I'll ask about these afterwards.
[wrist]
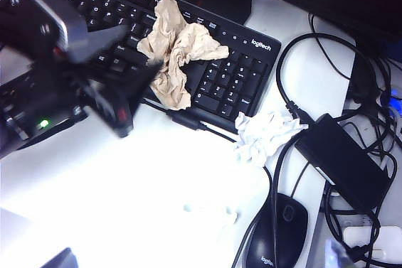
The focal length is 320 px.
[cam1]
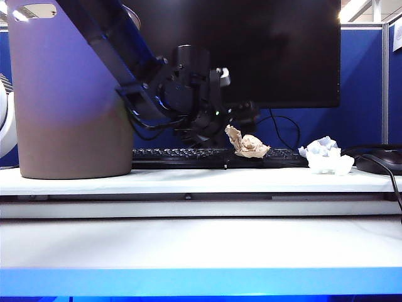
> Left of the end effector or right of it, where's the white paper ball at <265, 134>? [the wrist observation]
right
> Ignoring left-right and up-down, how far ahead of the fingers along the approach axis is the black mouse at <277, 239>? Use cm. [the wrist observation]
roughly 18.1 cm
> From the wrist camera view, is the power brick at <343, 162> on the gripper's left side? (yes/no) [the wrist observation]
no
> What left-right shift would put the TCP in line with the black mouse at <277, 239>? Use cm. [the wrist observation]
right: 5.6 cm
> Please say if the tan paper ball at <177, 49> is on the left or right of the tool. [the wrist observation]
left
